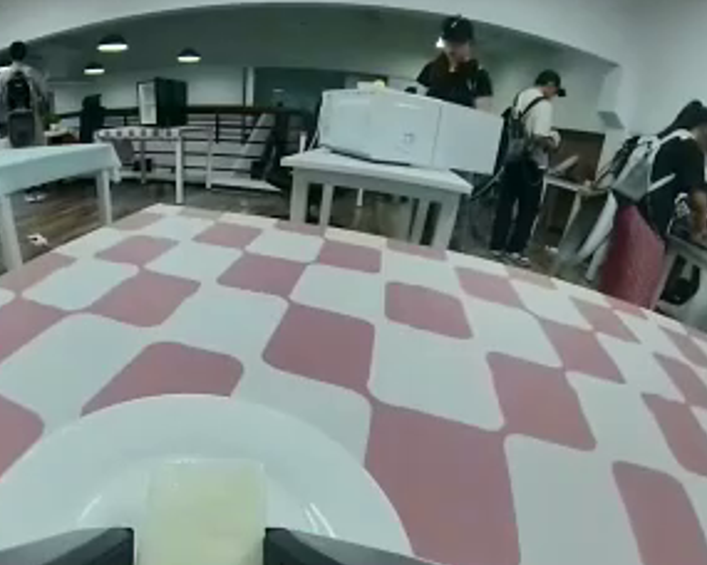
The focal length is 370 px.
How much larger is the depth of point [246, 206] than that of the white plate seen at [16, 489]? Looks like 366.7 cm.
Not the pixel distance, the real one: how far is the point seen at [207, 494] from the pink-and-white checked worktop seen at [452, 350]? It comes to 21.3 cm.
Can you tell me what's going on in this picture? A gripper holds a pale yellowish block over a white plate on a pink-and-white checked table, with several people standing around in the room behind.
The pink-and-white checked worktop seen at [452, 350] is less than 10 cm from camera, true? nope
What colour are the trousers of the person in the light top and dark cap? The trousers are black.
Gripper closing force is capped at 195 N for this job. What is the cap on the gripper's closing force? The closing force is capped at 195 N.
How far off is the point seen at [207, 494] from whoever took this picture? Somewhere near 9.0 cm.
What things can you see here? Gripper, pale block, plate, checked table, other tables, white appliance-like box, people, backpacks, lamps.
